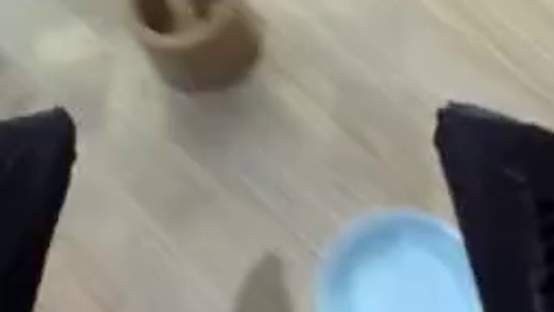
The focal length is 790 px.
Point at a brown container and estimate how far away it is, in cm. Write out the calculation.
Pixel: (204, 53)
Edge pixels: (145, 48), (241, 0)
Apparent span = sqrt((241 - 145)**2 + (48 - 0)**2) = 107 px
Actual span ~ 5.2 cm
Depth = focal length * actual span / apparent span = 790 * 5.2 / 107 = 38.4 cm
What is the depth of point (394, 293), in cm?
36.9
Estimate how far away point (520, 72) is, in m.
0.404
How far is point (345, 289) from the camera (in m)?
0.371
